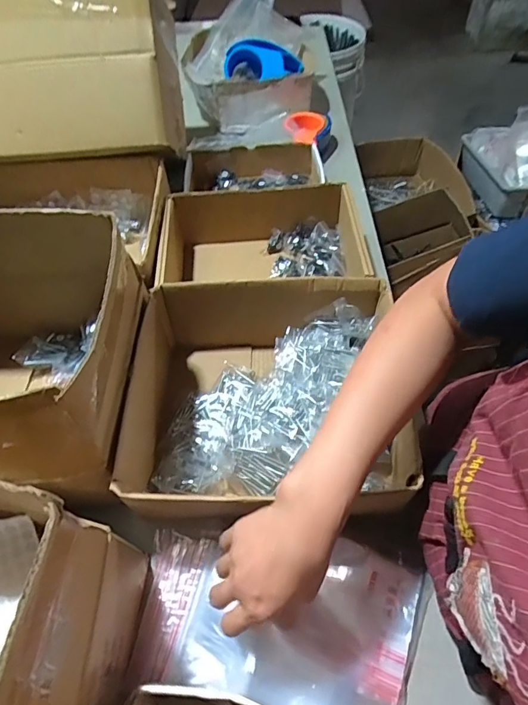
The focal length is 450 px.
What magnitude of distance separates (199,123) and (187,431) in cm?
77.4

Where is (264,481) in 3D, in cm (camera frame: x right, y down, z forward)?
(0.0, 14.5, 50.5)

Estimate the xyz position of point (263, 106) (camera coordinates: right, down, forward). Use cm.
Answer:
(-0.1, -51.1, 93.6)

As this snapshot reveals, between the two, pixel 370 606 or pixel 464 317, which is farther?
pixel 370 606

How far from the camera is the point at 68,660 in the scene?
0.331 m

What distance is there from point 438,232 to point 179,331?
93.3 centimetres

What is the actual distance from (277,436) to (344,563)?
15.2 cm

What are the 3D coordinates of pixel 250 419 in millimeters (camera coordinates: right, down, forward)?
(-16, 81, 547)

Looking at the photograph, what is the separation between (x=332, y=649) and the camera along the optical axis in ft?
1.426

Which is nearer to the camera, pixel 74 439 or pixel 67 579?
pixel 67 579

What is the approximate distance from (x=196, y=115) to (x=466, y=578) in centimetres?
102.8

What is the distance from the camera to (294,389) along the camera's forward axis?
551 mm

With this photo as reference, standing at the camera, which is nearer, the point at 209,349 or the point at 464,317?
the point at 464,317

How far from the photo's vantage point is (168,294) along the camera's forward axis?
582 millimetres

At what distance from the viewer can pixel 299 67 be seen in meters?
0.935

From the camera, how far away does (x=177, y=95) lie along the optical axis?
33.55 inches

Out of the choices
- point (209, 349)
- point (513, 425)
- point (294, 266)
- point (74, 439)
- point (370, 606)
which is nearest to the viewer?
point (513, 425)

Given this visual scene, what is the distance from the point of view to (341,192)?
0.716 metres

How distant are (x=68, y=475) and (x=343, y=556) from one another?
11.82 inches

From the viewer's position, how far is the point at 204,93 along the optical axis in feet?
3.109

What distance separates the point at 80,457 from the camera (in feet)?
1.382

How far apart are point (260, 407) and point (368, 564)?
21.0cm

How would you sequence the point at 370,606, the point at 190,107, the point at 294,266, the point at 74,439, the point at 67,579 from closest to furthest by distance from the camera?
the point at 67,579 → the point at 74,439 → the point at 370,606 → the point at 294,266 → the point at 190,107
